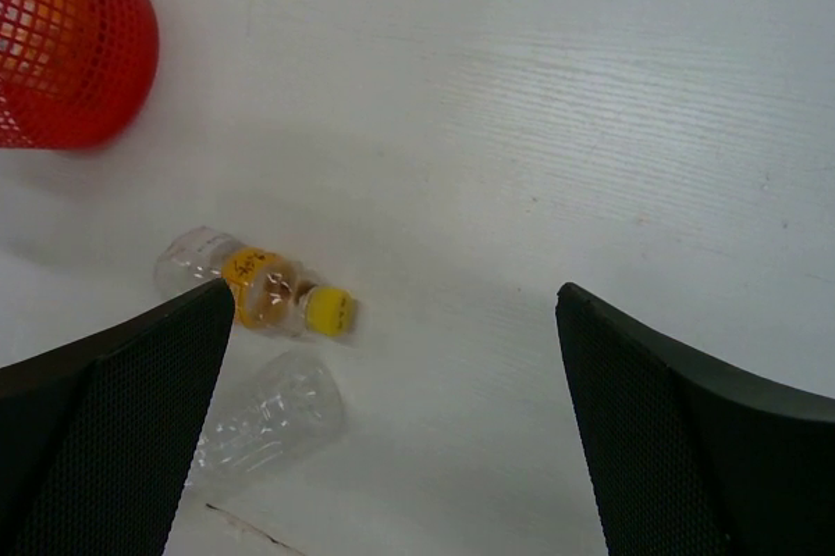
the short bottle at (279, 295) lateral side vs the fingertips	Left
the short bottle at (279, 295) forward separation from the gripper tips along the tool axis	5 inches
